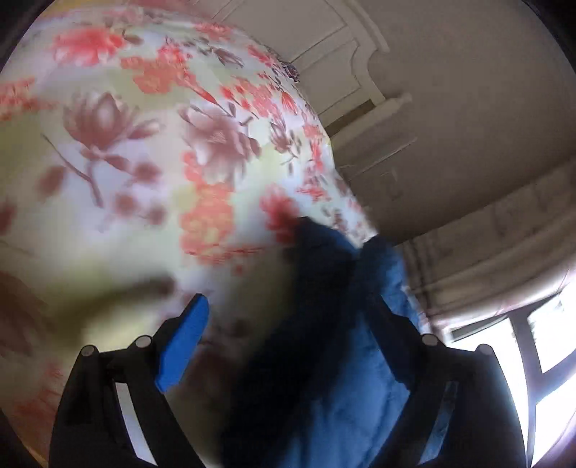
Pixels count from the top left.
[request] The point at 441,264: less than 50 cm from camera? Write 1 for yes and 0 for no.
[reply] 0
